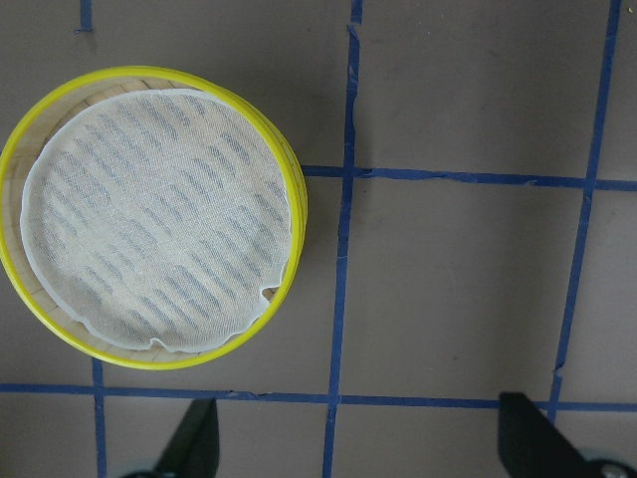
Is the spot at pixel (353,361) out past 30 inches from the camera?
Nope.
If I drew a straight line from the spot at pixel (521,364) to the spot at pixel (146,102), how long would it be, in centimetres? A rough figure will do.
44
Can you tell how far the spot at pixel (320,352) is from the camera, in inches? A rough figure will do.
19
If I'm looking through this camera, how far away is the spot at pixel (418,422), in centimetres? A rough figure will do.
50
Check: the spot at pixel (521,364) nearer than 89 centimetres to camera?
Yep.
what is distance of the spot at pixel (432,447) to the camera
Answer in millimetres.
503
